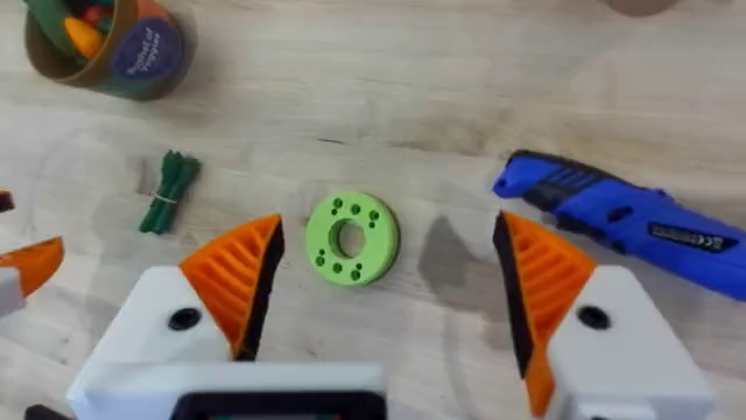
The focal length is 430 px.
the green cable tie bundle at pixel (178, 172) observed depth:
47.5 cm.
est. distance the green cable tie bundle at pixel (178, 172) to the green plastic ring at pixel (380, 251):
25.5 cm.
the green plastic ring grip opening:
9.0 cm.
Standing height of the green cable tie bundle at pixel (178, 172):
3.0 cm.
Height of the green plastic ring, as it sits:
2.2 cm.
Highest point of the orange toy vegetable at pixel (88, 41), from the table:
10.0 cm.
